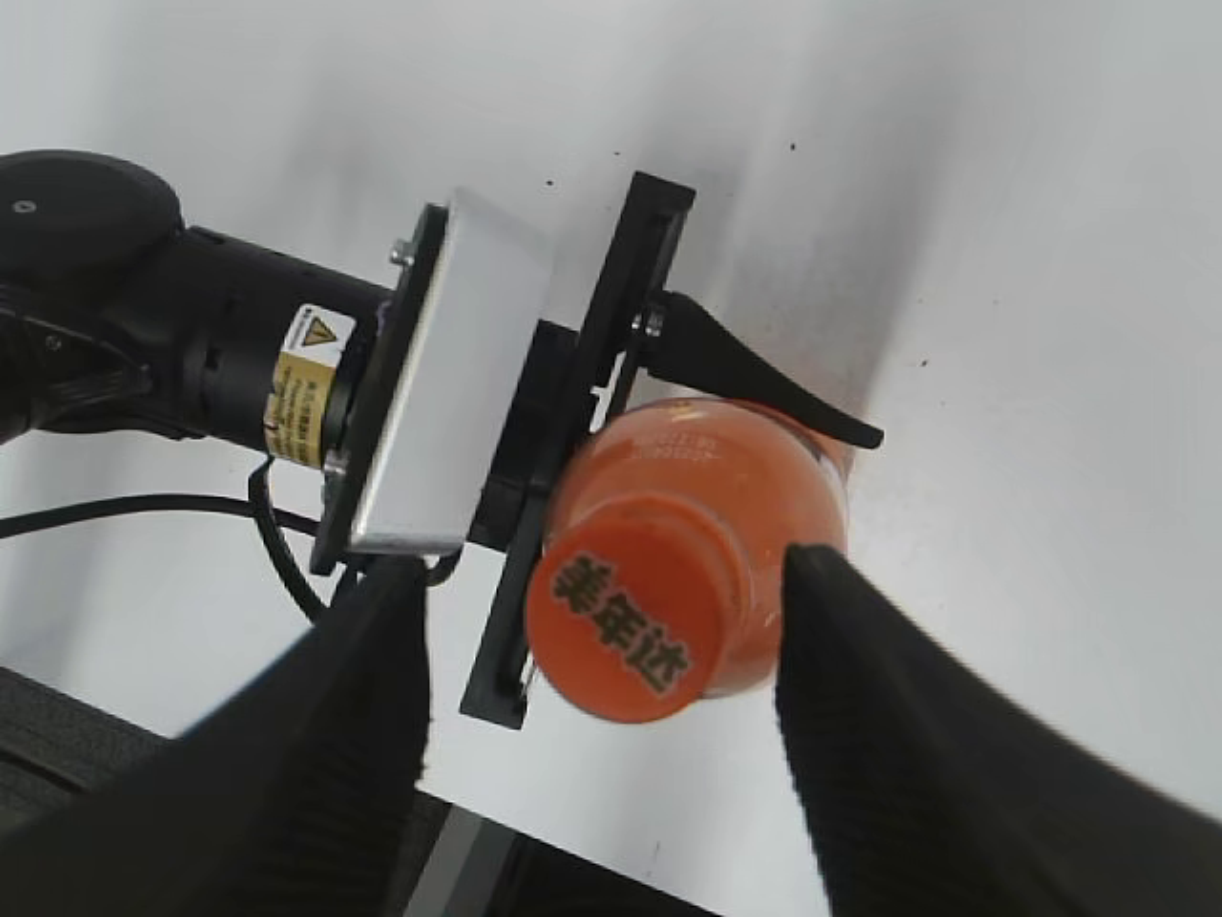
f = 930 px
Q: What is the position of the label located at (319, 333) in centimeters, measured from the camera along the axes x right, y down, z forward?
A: (-7.7, -2.4, 24.3)
